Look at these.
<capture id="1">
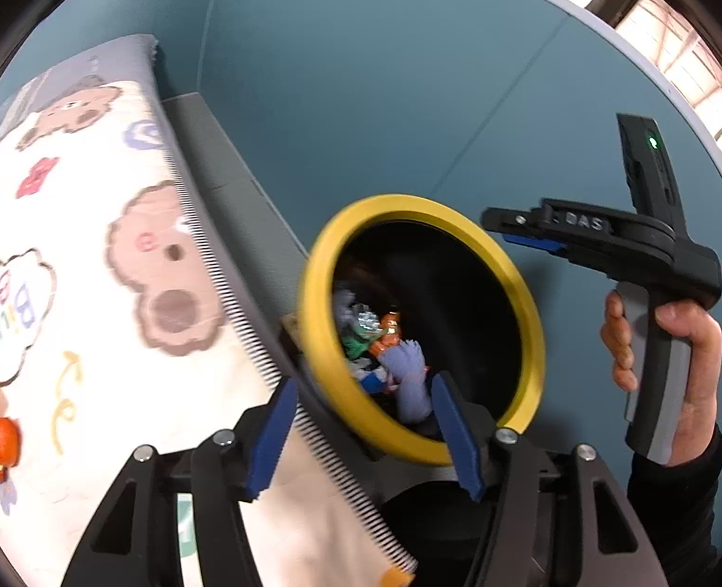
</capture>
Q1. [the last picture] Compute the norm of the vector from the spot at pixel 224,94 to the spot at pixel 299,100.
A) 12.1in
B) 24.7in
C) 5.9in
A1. B)

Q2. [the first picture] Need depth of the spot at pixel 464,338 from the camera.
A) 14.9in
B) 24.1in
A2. A)

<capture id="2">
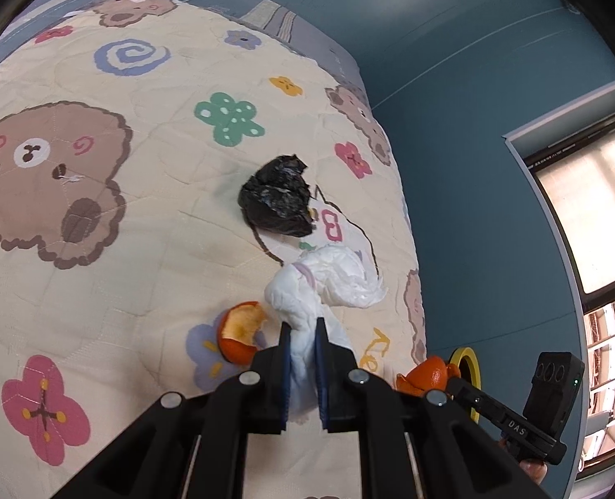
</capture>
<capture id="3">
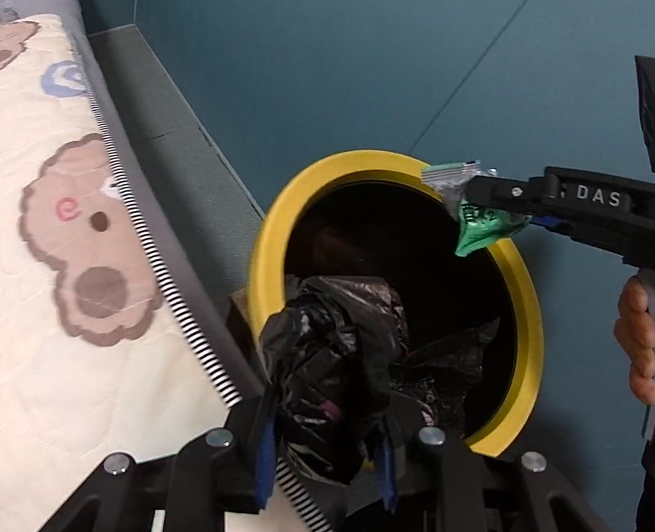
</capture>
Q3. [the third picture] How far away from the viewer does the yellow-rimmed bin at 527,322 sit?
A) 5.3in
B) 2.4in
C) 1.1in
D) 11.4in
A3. D)

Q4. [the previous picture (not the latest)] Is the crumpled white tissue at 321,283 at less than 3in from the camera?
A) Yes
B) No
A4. B)

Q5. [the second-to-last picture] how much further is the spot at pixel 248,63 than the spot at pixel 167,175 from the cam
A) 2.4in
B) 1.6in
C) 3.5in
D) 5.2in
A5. D)

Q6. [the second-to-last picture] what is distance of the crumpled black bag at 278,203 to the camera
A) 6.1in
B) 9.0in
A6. B)

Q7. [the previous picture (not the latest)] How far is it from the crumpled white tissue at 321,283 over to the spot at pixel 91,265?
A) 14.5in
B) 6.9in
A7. B)

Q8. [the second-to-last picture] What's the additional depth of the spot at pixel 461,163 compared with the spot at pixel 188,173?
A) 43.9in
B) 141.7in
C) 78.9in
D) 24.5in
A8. D)

